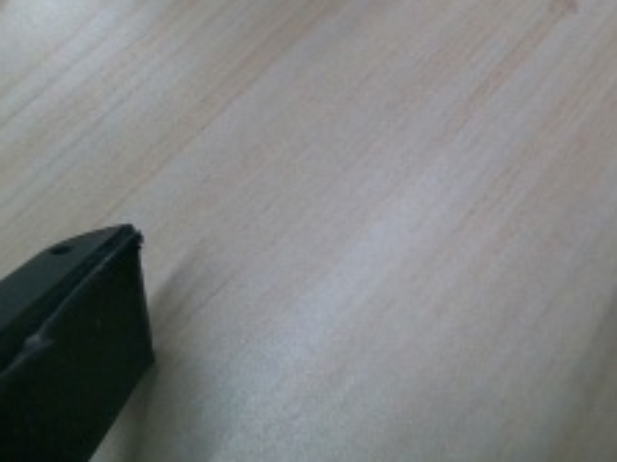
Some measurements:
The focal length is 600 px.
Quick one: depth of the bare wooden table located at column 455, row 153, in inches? 4.3
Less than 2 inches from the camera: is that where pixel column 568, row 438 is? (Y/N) N
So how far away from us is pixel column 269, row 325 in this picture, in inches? 3.9
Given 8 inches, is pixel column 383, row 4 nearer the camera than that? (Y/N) Y
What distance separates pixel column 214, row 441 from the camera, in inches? 3.7
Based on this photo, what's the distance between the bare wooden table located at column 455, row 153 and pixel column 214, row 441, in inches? 2.5
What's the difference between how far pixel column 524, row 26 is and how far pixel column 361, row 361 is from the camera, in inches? 1.0
